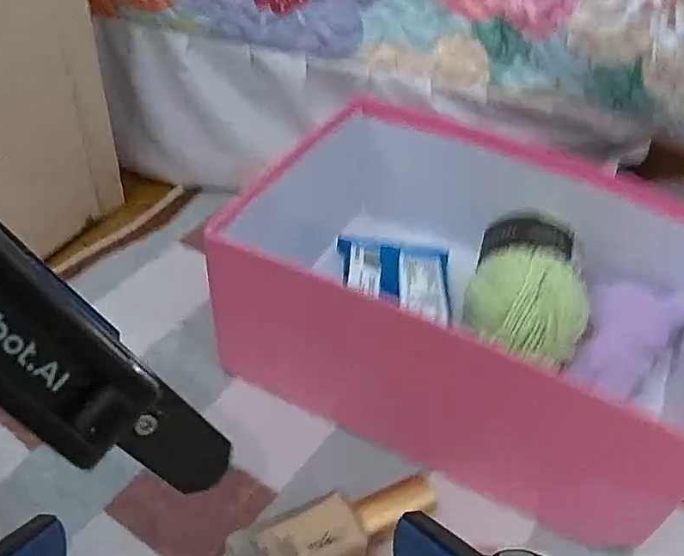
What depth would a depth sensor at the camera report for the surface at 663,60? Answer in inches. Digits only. 14.8
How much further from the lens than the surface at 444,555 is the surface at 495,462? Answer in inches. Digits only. 8.9
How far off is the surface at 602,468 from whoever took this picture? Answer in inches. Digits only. 11.7
